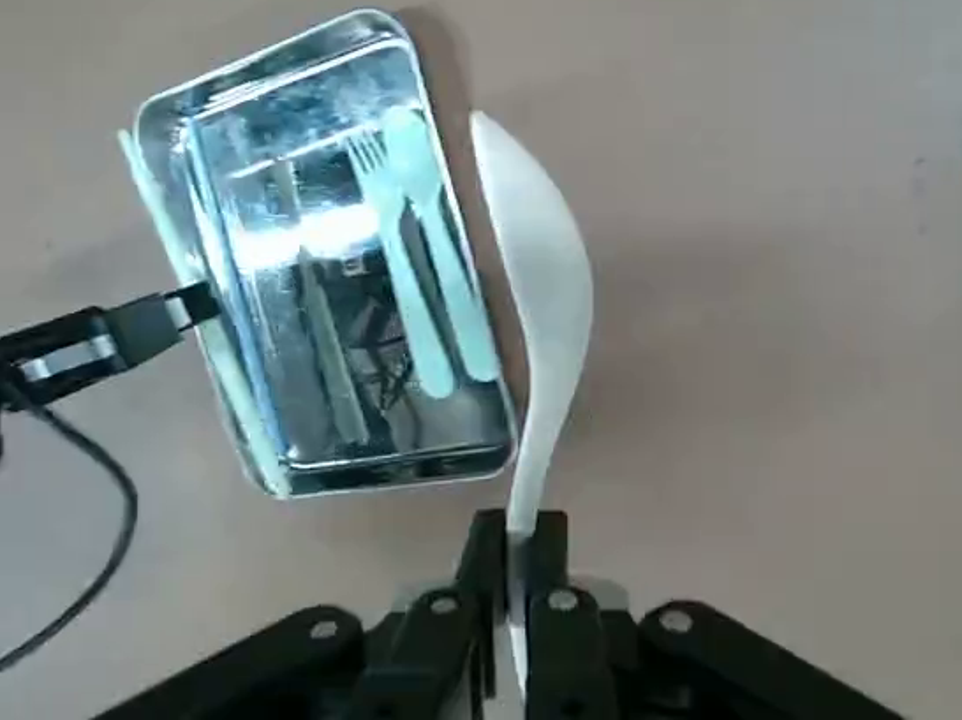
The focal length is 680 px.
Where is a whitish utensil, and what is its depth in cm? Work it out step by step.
Pixel: (367, 155)
Opposite edges: (363, 132), (444, 396)
Apparent span = √((444 - 363)² + (396 - 132)²) = 276 px
True span ≈ 15.9 cm
Distance from the camera = focal length × true span / apparent span = 680 × 15.9 / 276 = 39.2 cm
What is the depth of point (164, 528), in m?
0.52
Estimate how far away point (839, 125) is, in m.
0.31
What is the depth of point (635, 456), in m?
0.38
